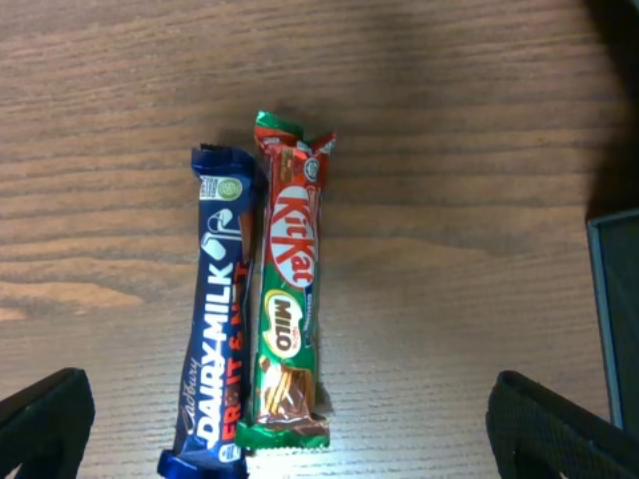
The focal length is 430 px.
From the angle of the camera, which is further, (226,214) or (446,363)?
(446,363)

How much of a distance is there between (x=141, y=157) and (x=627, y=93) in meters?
0.226

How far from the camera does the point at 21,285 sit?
0.659 feet

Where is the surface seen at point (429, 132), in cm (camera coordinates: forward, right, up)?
(20.4, 5.0, 4.9)

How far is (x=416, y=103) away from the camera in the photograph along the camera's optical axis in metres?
0.205

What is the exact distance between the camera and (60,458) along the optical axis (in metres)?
0.080

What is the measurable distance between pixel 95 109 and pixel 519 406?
0.216m

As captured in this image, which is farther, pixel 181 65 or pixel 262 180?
pixel 181 65

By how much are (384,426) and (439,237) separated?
88 millimetres

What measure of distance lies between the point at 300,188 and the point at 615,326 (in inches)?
5.61

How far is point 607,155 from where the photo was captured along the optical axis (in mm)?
202

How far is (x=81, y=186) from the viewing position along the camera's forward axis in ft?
0.669

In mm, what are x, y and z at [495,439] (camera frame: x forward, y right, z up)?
(95, 38, -43)

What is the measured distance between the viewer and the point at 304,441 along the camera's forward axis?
0.173m

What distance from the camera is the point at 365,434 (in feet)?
0.637

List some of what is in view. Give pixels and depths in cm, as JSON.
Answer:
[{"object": "blue Dairy Milk bar", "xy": [218, 319], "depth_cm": 17.1}, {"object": "green KitKat Milo bar", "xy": [289, 288], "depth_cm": 17.1}]

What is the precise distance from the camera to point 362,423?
19.4 centimetres

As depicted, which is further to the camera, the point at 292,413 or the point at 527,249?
the point at 527,249
